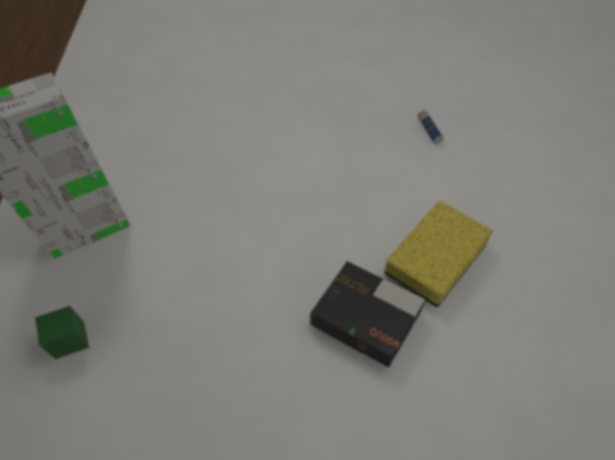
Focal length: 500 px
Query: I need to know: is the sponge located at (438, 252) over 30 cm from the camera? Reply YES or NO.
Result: YES
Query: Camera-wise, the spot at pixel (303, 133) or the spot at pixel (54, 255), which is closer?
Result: The spot at pixel (54, 255)
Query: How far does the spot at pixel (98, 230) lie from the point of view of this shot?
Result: 55 cm
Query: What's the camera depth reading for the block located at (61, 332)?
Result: 46 cm
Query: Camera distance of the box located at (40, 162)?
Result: 46 cm
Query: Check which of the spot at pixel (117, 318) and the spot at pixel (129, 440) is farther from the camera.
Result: The spot at pixel (117, 318)
